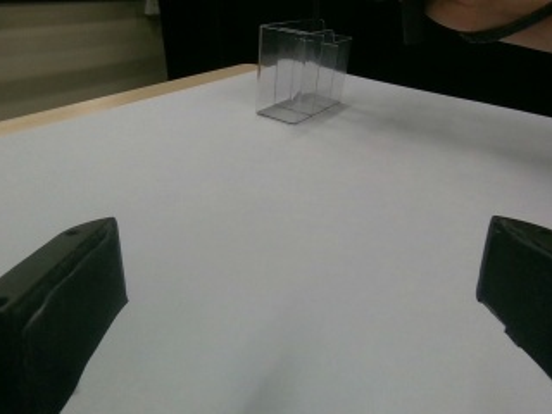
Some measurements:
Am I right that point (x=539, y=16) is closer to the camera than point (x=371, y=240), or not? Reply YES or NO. NO.
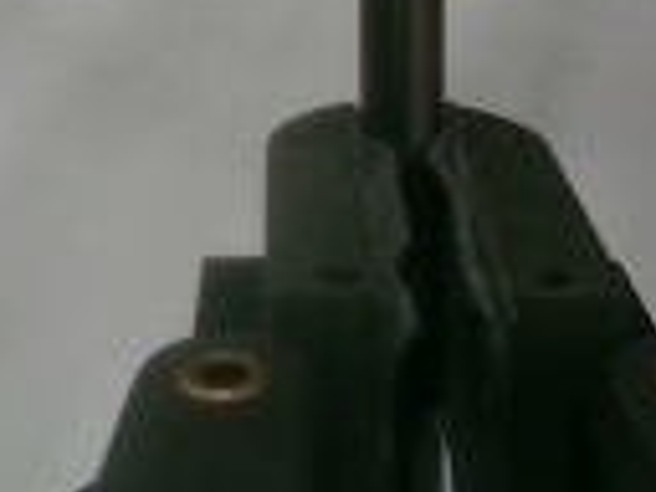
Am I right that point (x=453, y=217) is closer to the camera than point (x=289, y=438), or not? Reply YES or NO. NO.
